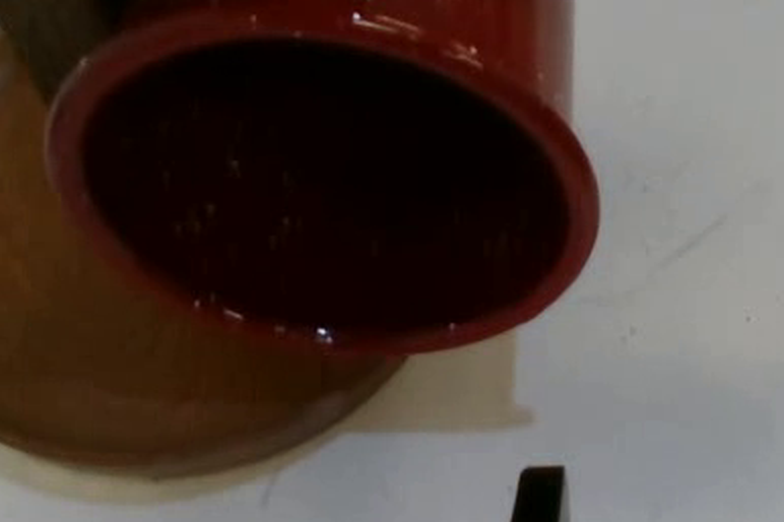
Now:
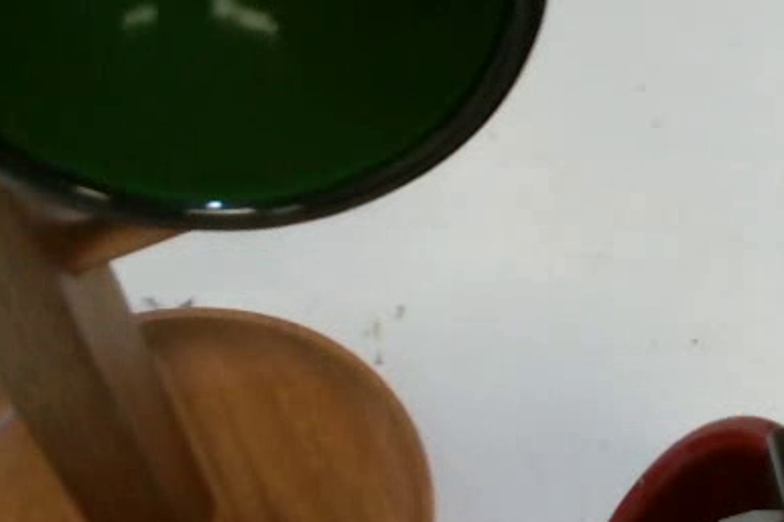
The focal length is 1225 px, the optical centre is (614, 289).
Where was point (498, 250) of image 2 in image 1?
out of view
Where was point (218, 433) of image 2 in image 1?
hidden
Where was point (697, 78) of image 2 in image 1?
out of view
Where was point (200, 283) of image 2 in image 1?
out of view
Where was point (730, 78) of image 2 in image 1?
out of view
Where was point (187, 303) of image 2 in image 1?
out of view
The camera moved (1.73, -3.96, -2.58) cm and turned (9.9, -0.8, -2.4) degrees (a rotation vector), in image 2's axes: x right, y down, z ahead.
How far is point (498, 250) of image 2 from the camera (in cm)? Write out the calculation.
Same point in image 1: out of view, so can't triangulate
Depth ~ 42.1 cm
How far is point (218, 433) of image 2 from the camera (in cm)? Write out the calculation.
Same point in image 1: hidden, so can't triangulate
Depth ~ 35.4 cm
